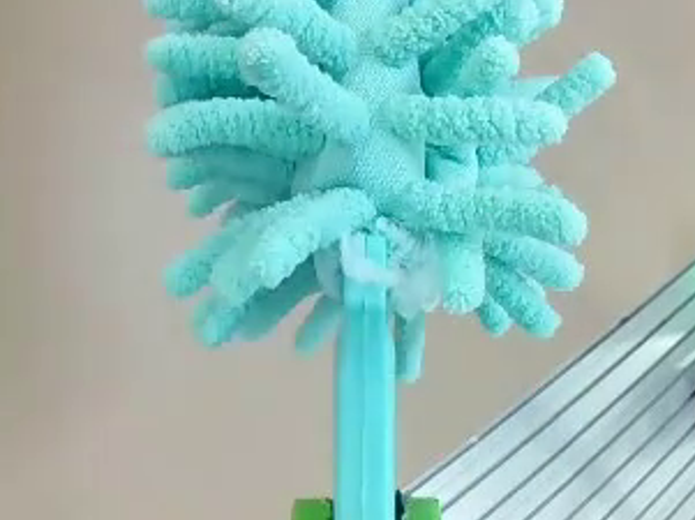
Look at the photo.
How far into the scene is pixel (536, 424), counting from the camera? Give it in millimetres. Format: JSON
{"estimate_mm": 696}

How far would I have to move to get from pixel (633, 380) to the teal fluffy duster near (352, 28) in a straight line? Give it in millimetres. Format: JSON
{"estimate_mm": 720}

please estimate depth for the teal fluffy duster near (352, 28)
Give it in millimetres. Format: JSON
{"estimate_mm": 118}

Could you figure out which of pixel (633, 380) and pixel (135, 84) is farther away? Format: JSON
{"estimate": "pixel (633, 380)"}

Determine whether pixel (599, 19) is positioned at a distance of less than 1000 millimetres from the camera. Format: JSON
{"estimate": true}

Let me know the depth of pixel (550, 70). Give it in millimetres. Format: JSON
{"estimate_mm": 537}

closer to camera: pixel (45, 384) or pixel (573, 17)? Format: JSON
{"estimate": "pixel (45, 384)"}

